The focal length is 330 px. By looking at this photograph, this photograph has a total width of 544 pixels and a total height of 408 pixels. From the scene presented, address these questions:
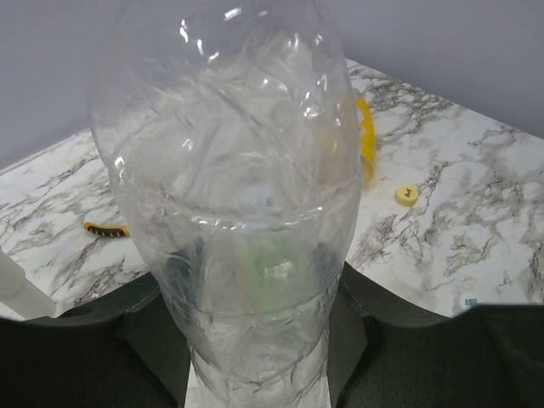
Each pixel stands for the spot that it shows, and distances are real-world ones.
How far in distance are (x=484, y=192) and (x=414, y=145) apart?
12.7cm

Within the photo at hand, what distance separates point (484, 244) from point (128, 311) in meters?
0.461

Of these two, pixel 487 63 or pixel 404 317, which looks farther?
pixel 487 63

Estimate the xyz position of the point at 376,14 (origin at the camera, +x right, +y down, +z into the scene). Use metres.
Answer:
(0.202, -0.386, 0.659)

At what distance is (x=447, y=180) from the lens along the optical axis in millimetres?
491

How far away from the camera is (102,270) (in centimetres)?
41.7

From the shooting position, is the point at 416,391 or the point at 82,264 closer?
the point at 416,391

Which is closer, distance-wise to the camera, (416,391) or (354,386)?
(416,391)

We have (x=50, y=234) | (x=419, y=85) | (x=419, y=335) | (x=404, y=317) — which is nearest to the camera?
(x=419, y=335)

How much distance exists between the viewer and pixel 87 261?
42.6cm

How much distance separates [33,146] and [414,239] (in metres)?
0.631

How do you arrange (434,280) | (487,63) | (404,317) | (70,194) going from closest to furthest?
(404,317) → (434,280) → (70,194) → (487,63)

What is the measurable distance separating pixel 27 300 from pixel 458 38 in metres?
0.727

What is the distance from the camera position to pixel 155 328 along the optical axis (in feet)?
0.275

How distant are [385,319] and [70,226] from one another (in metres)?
0.501

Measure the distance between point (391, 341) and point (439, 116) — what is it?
24.38 inches

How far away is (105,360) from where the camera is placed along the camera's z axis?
6.0cm

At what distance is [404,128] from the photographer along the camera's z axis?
0.568 metres

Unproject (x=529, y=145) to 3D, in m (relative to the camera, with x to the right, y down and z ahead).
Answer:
(0.412, -0.101, 0.532)

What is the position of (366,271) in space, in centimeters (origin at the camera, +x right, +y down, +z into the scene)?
(11.2, 7.7, 40.4)

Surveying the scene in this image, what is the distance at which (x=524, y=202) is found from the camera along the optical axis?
46.1 cm

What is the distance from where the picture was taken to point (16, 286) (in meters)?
0.278

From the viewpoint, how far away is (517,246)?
0.418m
